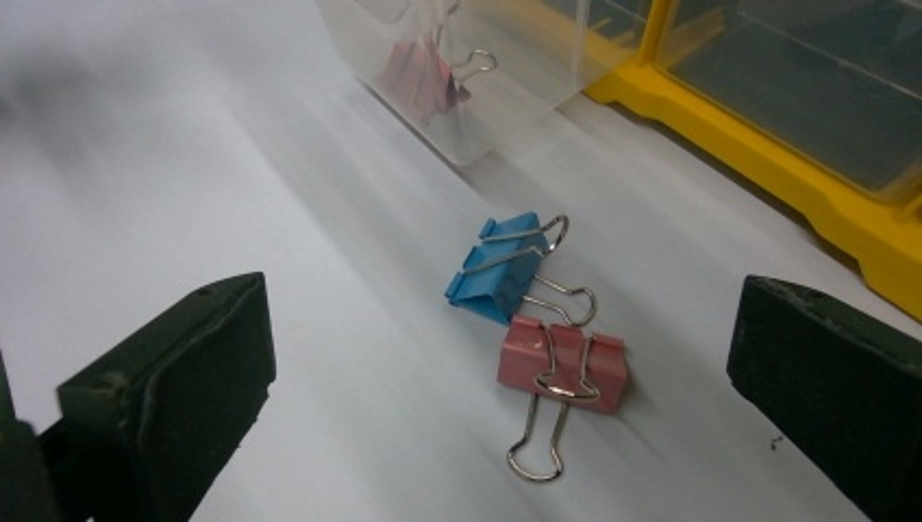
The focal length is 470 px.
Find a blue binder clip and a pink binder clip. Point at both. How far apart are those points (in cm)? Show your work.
Blue binder clip: at (490, 283), depth ≈ 17.3 cm
Pink binder clip: at (557, 364), depth ≈ 16.2 cm
Gap across the image ≈ 3.5 cm
Depth gap = 17.3 - 16.2 = 1.1 cm
Distance = √(gap across the image² + depth gap²) = √(3.5² + 1.1²) = 3.7 cm
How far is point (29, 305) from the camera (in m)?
0.207
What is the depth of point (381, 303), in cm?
19.5
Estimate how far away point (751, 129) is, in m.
0.200
